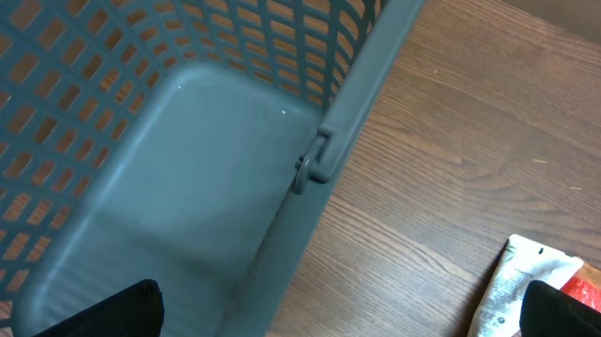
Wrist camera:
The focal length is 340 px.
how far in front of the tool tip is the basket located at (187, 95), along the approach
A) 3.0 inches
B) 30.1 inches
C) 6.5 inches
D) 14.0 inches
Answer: D
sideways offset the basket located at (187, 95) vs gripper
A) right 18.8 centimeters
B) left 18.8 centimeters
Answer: B
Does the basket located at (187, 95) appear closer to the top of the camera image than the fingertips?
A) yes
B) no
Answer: A
